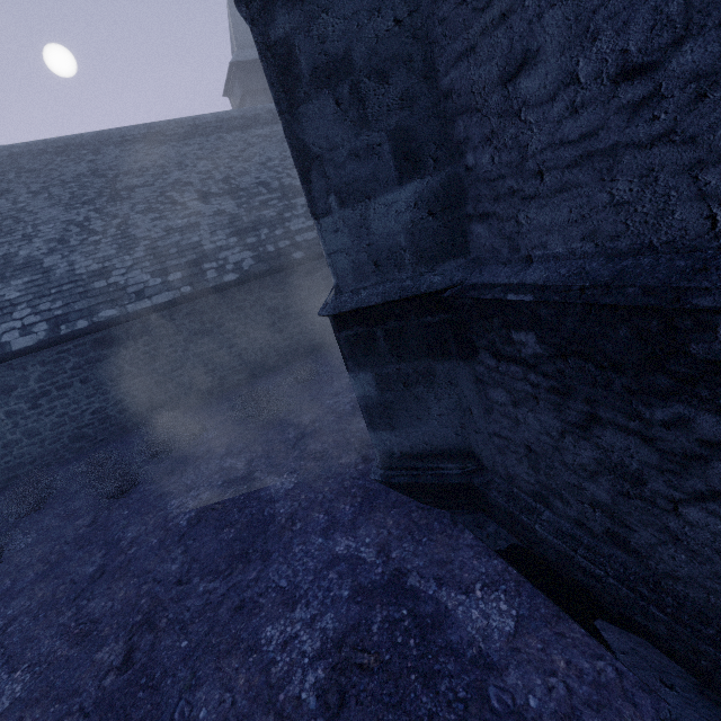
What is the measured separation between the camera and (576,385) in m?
2.30

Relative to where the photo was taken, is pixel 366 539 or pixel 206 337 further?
pixel 206 337

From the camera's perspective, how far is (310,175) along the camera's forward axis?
3213 millimetres

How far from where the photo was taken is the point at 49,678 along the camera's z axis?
11.6 feet

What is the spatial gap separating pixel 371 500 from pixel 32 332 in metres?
9.05

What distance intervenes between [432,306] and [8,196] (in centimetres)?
1438

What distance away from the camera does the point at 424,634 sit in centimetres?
292

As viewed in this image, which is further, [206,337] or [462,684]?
[206,337]

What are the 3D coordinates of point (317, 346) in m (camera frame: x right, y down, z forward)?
(-1.36, -0.44, 11.34)

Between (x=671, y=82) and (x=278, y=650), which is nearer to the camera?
(x=671, y=82)

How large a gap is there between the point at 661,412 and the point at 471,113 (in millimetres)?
2210

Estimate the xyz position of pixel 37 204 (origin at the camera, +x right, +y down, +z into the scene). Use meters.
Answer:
(-9.67, -4.68, 10.80)

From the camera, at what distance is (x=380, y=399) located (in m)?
3.86

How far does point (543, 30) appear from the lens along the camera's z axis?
1.90 metres

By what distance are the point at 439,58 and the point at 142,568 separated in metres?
6.18

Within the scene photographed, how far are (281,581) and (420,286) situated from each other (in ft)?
11.0

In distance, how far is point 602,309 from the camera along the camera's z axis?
1.96m

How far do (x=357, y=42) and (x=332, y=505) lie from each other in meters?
4.70

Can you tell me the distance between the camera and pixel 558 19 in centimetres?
182

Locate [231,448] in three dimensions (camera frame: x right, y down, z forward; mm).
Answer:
(-2503, 1716, 6996)

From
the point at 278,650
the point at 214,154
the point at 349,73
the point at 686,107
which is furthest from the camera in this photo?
the point at 214,154

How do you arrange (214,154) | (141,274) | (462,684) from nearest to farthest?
(462,684) → (141,274) → (214,154)

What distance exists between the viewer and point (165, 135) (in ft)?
45.0
